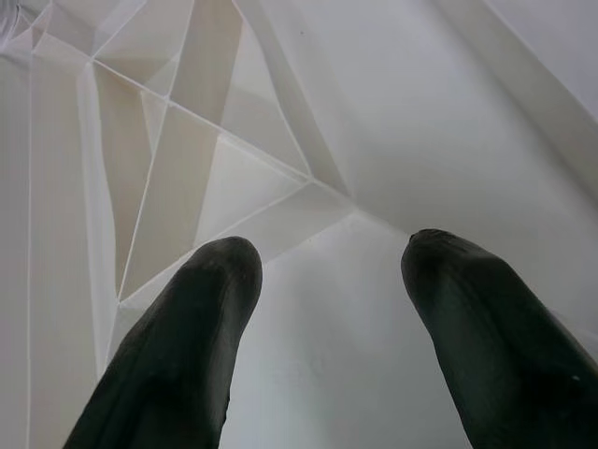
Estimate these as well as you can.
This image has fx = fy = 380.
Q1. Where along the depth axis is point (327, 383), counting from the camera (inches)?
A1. 4.9 inches

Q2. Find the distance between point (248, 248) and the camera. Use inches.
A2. 3.7 inches

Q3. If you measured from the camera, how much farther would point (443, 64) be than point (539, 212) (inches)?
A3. 1.2 inches

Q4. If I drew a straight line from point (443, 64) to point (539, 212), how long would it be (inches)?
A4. 2.7 inches

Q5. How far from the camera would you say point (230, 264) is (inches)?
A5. 3.1 inches

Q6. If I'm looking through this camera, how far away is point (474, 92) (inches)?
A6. 5.4 inches

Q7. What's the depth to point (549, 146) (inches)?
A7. 4.7 inches

